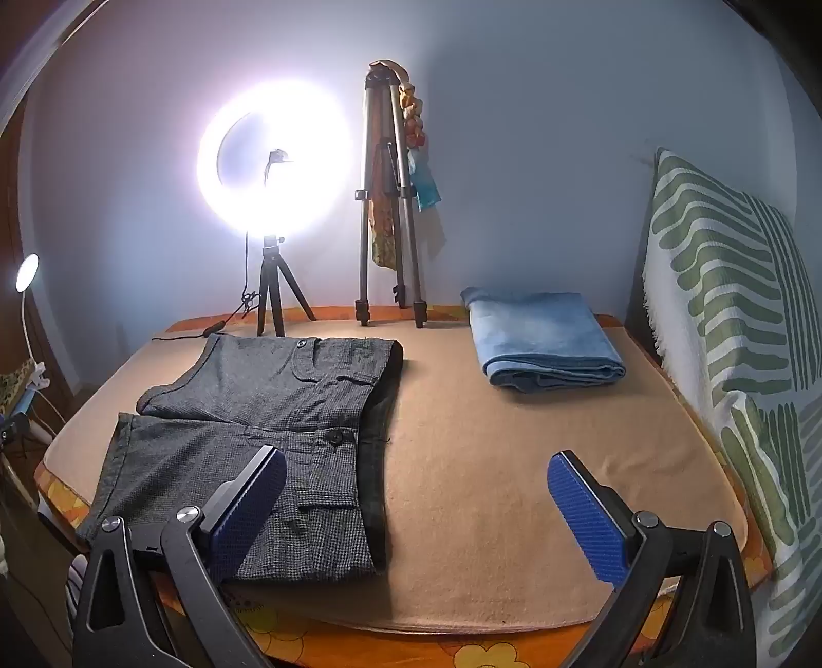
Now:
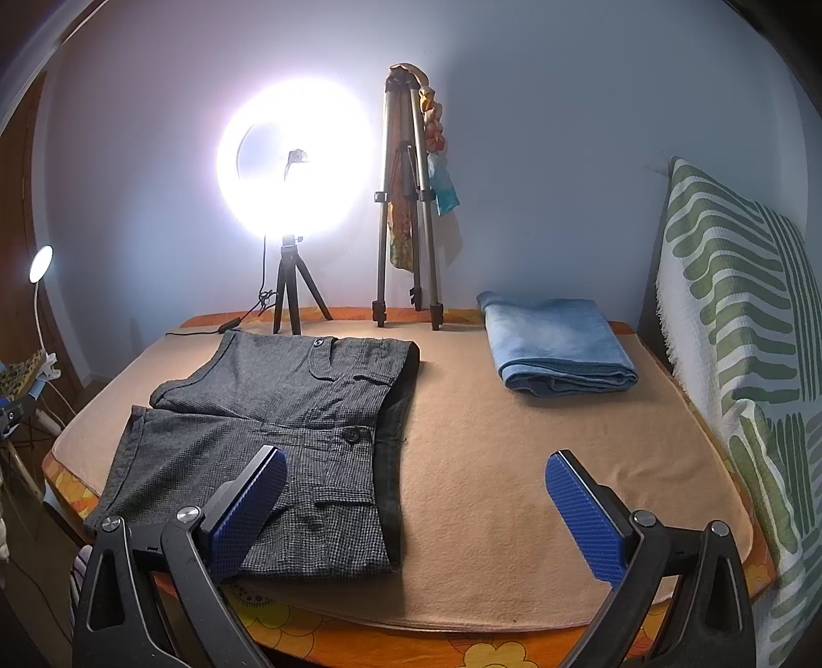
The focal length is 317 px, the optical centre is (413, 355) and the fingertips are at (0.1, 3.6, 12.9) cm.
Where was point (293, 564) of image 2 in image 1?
[279, 569]
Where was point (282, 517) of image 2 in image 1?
[267, 522]
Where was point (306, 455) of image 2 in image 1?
[290, 458]
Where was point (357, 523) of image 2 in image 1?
[341, 526]
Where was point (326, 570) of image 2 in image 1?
[311, 574]
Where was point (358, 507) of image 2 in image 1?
[342, 510]
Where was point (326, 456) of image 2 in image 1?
[309, 458]
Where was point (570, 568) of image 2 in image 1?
[560, 565]
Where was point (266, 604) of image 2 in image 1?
[255, 609]
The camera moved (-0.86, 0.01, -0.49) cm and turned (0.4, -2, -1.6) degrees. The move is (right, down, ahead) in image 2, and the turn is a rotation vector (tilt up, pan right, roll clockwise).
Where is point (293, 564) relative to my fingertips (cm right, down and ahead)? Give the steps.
In image 1: (279, 569)
Lens distortion: too large to triangulate
Depth by eye ≈ 20.5 cm
Right of the camera ≈ -9.9 cm
Down from the camera ≈ 17.2 cm
Offset = (right, down, depth) - fingertips = (-9.9, 17.2, 20.5) - (0.1, 3.6, 12.9) = (-10.0, 13.6, 7.6) cm
Between the fingers? no
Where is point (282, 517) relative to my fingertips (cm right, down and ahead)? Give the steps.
In image 1: (267, 522)
Lens distortion: too large to triangulate
Depth by eye ≈ 24.6 cm
Right of the camera ≈ -12.1 cm
Down from the camera ≈ 14.9 cm
Offset = (right, down, depth) - fingertips = (-12.1, 14.9, 24.6) - (0.1, 3.6, 12.9) = (-12.2, 11.3, 11.7) cm
Between the fingers? no
